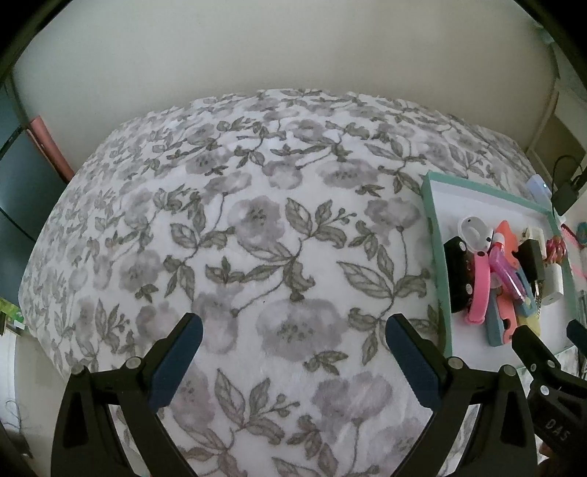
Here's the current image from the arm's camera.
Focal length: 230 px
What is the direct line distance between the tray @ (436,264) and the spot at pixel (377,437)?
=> Approximately 176 millimeters.
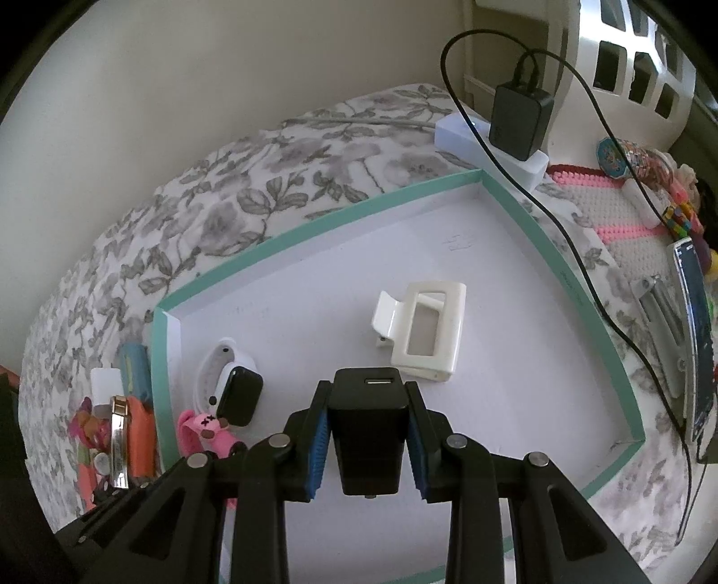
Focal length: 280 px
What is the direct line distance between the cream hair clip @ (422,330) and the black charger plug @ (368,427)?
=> Approximately 63 millimeters.
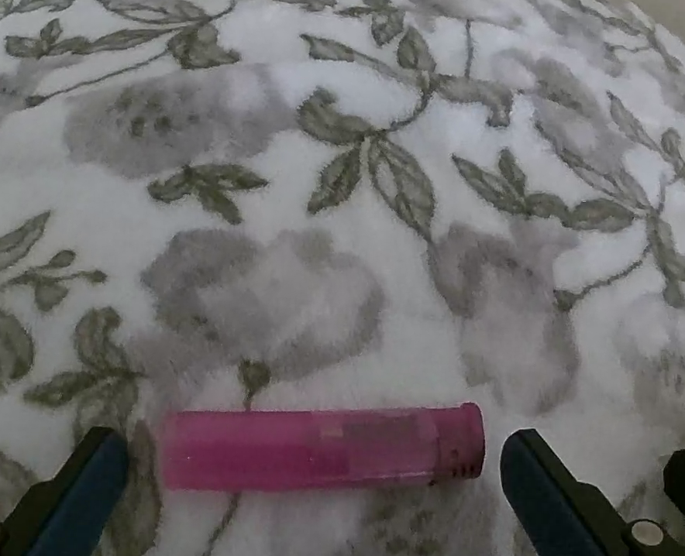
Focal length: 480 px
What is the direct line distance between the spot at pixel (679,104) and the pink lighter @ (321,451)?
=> Approximately 280 millimeters.
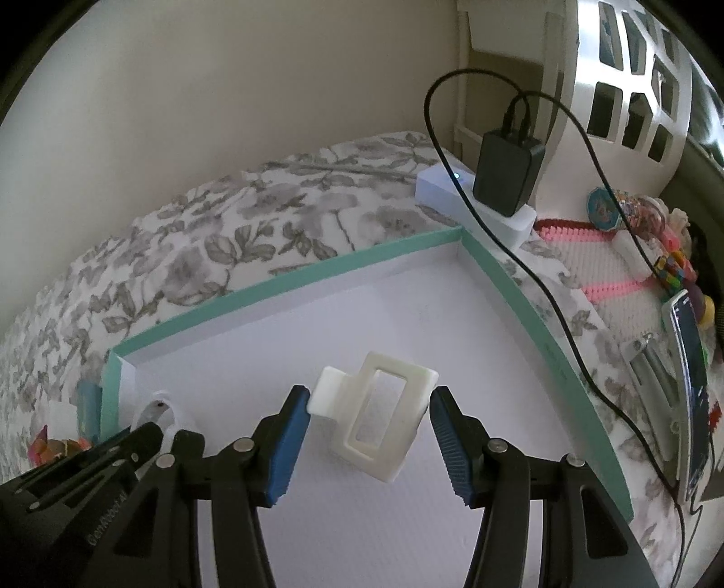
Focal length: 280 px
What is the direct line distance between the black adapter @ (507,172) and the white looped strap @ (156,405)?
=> Approximately 291 millimeters.
